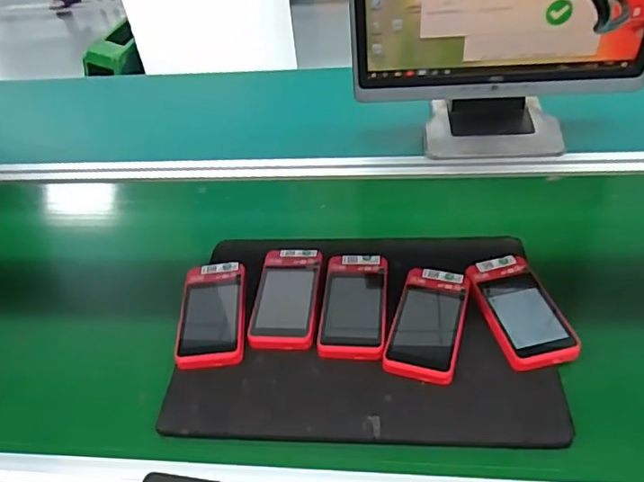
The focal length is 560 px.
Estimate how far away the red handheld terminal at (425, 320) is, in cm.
52.6
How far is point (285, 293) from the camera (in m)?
0.559
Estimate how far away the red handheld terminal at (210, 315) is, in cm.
55.8
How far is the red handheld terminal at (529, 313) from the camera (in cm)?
52.8
